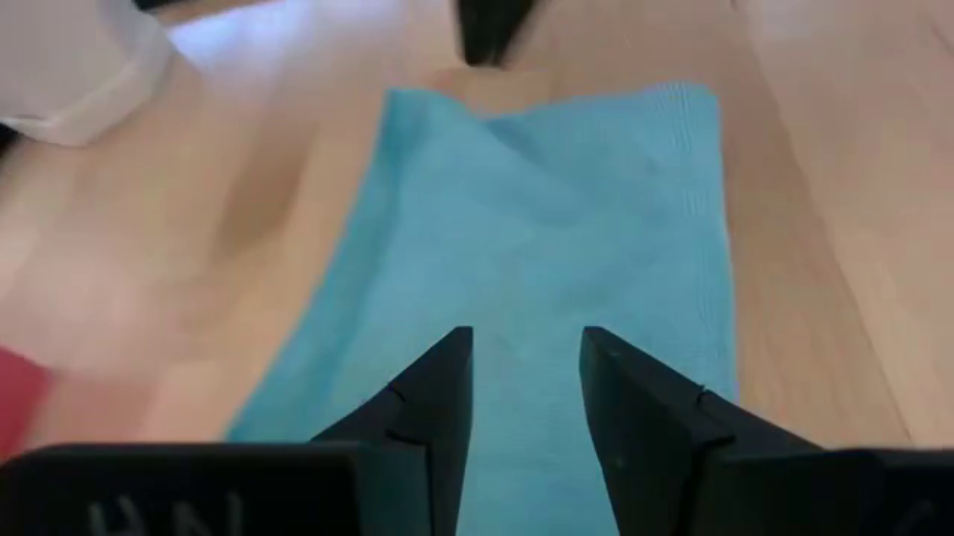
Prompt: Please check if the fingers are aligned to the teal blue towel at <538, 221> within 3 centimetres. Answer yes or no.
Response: yes

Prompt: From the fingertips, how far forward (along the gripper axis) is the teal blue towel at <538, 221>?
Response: In the gripper's forward direction, the gap from the tips to the teal blue towel at <538, 221> measures 10.3 centimetres.

